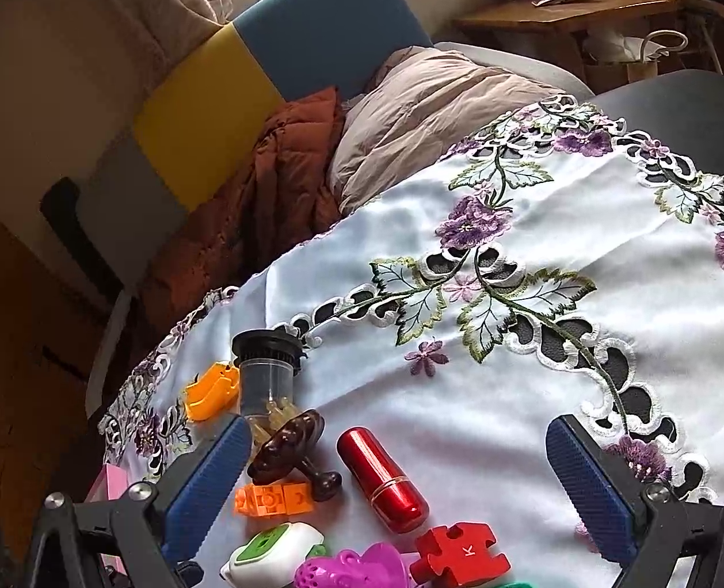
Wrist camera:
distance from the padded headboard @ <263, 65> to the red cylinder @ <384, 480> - 855 millimeters
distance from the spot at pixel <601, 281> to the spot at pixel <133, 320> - 1164 millimeters
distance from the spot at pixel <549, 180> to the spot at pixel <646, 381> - 190 millimeters
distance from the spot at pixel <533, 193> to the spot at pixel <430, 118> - 237 millimeters
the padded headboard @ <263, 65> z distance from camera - 684 millimeters
